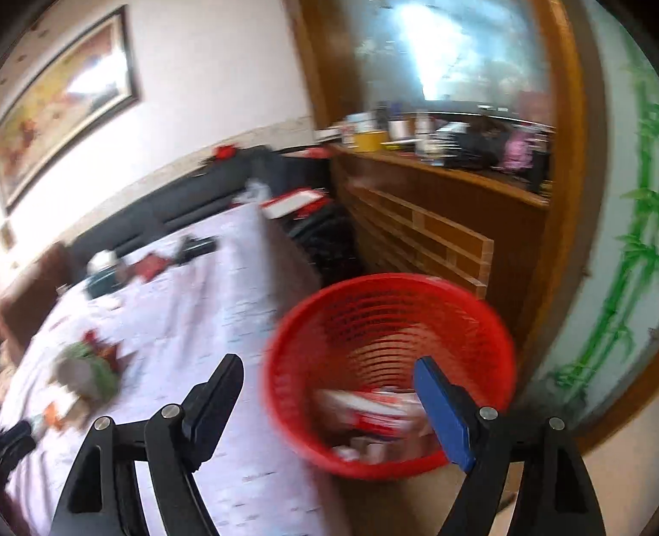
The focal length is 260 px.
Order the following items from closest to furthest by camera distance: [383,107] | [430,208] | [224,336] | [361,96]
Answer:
[224,336]
[430,208]
[383,107]
[361,96]

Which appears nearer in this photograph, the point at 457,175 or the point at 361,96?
the point at 457,175

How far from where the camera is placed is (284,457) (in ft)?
0.557

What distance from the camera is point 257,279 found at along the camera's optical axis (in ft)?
1.319

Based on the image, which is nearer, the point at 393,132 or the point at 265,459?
the point at 265,459

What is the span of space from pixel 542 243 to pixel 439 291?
22.4cm

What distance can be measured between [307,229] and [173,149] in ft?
4.068

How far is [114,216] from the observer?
1.385m

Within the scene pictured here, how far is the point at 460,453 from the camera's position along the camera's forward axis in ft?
0.188

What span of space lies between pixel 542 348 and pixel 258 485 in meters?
0.565

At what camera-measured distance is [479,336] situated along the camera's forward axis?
21.0cm

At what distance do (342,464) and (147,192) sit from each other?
2.059 meters

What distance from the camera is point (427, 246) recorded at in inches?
23.86

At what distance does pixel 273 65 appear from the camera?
138.3 centimetres

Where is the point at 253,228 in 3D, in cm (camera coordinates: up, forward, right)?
(9.3, 58.7, -17.5)

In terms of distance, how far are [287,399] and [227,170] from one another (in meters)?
1.584

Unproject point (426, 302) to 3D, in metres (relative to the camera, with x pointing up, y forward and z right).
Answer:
(-0.036, 0.268, 0.105)

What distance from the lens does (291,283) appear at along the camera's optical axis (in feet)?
1.494

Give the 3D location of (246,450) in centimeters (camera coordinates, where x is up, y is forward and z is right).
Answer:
(-15.3, 17.5, -7.0)

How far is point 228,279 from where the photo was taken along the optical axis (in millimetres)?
414

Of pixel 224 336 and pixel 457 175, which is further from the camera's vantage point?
pixel 457 175

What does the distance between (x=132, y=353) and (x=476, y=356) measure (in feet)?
1.519

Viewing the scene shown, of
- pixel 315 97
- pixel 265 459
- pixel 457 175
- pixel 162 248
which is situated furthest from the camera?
pixel 315 97
